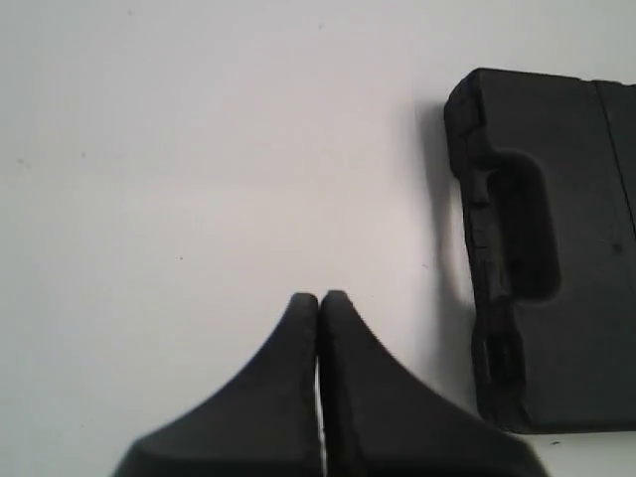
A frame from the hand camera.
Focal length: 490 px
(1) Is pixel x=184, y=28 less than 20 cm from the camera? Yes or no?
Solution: no
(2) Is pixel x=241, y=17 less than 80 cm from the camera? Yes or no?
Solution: yes
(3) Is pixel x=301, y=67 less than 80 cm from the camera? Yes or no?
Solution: yes
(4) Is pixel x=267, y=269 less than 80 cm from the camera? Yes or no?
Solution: yes
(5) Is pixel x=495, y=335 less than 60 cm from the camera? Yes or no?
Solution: yes
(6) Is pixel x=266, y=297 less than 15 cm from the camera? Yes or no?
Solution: no
